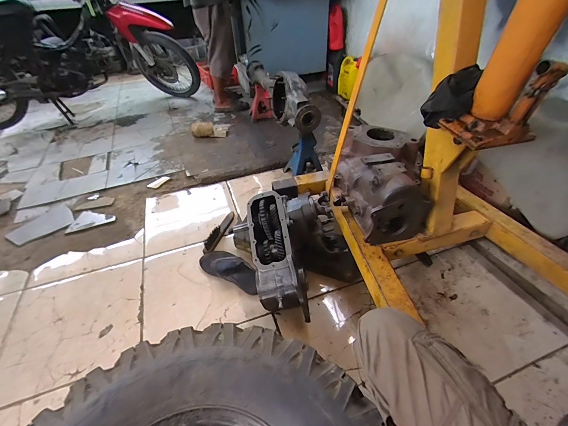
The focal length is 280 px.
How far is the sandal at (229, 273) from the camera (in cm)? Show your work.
Opposite edges: (199, 261), (257, 290)
Physical size across the line of sight ~ 24.2 cm
Apparent size = sqrt((257 - 199)**2 + (290 - 261)**2) = 65 px
Depth = focal length * physical size / apparent size = 280 * 24.2 / 65 = 104.2 cm
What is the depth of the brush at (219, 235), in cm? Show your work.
Opposite edges: (234, 212), (203, 253)
Physical size across the line of sight ~ 22.3 cm
Apparent size = sqrt((234 - 203)**2 + (253 - 212)**2) = 51 px
Depth = focal length * physical size / apparent size = 280 * 22.3 / 51 = 122.4 cm
